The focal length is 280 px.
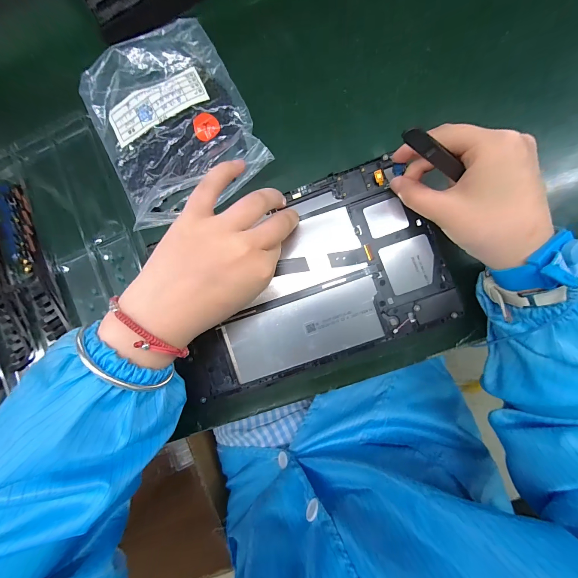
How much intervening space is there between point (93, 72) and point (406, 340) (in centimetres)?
38.6

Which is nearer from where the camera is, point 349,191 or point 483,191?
point 483,191

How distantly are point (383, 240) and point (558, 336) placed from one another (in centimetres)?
13.3

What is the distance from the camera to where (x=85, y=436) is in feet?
0.480

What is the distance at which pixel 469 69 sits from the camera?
261mm

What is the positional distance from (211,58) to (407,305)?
29.4 cm

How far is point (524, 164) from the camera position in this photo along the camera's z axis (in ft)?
0.534

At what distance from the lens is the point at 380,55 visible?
10.73 inches

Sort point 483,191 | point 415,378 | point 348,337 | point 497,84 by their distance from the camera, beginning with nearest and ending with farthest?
point 483,191 < point 348,337 < point 497,84 < point 415,378

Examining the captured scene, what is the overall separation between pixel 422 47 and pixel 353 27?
71 millimetres

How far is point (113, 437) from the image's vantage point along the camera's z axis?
15.4 centimetres

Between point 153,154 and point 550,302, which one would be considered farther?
point 153,154

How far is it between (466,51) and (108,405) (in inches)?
16.22

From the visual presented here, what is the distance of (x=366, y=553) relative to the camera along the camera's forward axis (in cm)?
22.1

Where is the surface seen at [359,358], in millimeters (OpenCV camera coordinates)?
(65, 64, 255)

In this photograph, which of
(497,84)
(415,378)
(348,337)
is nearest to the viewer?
(348,337)

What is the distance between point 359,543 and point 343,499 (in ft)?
0.147

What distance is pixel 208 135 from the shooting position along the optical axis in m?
0.269

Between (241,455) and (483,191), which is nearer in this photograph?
(483,191)

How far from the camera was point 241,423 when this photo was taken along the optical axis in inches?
17.12

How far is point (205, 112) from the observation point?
10.27 inches

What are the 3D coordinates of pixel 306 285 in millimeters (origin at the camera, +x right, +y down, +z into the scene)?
(15, -3, 233)

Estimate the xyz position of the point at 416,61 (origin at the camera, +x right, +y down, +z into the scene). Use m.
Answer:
(0.125, -0.222, 0.270)
